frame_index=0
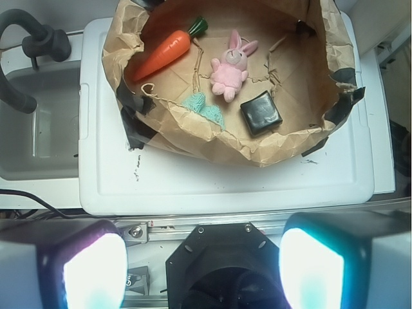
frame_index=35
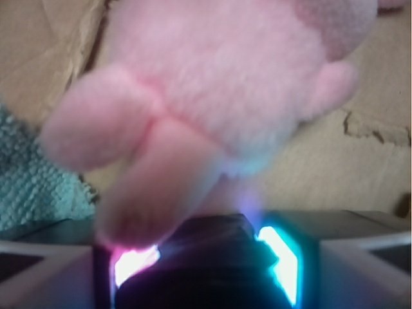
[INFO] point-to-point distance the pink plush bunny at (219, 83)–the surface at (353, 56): 5.0 centimetres
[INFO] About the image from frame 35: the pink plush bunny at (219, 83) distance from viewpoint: 4.1 centimetres
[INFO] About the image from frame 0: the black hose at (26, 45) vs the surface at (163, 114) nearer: the surface at (163, 114)
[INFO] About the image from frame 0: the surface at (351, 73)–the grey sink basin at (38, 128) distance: 41.3 centimetres
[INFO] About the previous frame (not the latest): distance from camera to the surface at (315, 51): 27.6 centimetres
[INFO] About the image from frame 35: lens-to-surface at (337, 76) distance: 4.4 centimetres
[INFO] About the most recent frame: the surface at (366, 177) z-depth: 6.0 centimetres
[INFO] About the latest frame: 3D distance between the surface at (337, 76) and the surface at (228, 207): 4.4 centimetres
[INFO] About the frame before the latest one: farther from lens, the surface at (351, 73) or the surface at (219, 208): the surface at (219, 208)
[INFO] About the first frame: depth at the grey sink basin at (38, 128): 31.7 centimetres
